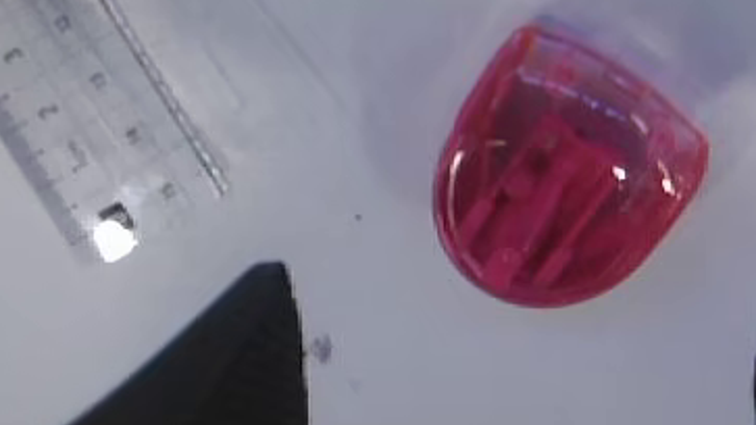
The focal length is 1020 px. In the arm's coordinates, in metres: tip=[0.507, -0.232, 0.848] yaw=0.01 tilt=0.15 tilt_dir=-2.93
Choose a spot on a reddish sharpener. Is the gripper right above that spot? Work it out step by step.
Reddish sharpener: at (573, 167)
Where the gripper would land: (554, 132)
Offset right in the image ≈ 0.003 m
Offset up in the image ≈ -0.006 m
Image right, in the arm's axes = (cos(yaw), sin(yaw)) = (cos(0.01), sin(0.01)) = (1.000, 0.010)
Image up, in the arm's axes = (-sin(yaw), cos(yaw)) = (-0.010, 1.000)
Move = offset right × image right + offset up × image up = 0.003 × (1.000, 0.010) + (-0.006) × (-0.010, 1.000) = (0.003, -0.006) m
New position = tip + move = (0.507, -0.232) + (0.003, -0.006) = (0.510, -0.238) m
Distance to move = √(0.003² + (-0.006)²) = 0.007 m
Lined up (within 0.02 m)? 0.007 < 0.02, so yes
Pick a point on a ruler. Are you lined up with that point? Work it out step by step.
Ruler: at (21, 11)
Where the gripper would land: (554, 132)
Offset right in the image ≈ -0.086 m
Offset up in the image ≈ 0.012 m
Image right, in the arm's axes = (cos(yaw), sin(yaw)) = (cos(0.01), sin(0.01)) = (1.000, 0.010)
Image up, in the arm's axes = (-sin(yaw), cos(yaw)) = (-0.010, 1.000)
Move = offset right × image right + offset up × image up = -0.086 × (1.000, 0.010) + 0.012 × (-0.010, 1.000) = (-0.086, 0.011) m
New position = tip + move = (0.507, -0.232) + (-0.086, 0.011) = (0.421, -0.221) m
Distance to move = √((-0.086)² + 0.011²) = 0.087 m
Lined up (within 0.02 m)? 0.087 ≥ 0.02, so no
